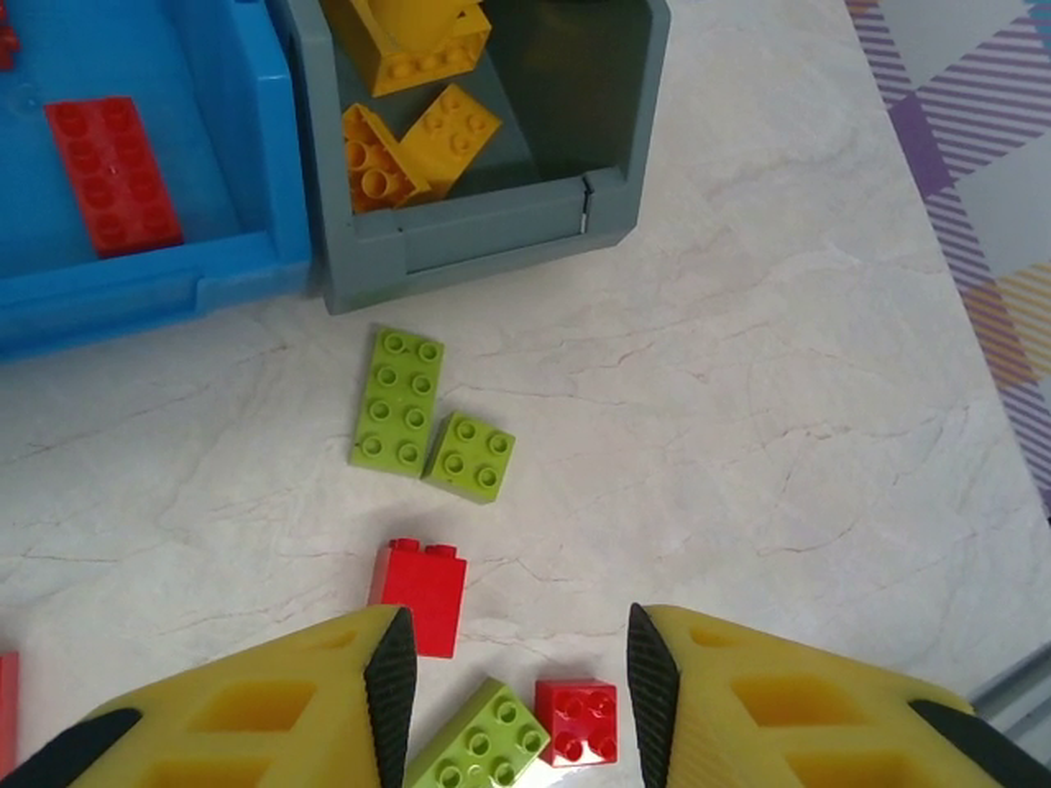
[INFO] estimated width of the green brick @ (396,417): 3 centimeters.
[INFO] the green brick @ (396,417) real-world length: 6 centimeters.
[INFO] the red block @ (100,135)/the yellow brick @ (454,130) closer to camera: The red block.
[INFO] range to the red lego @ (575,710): 28 centimeters.
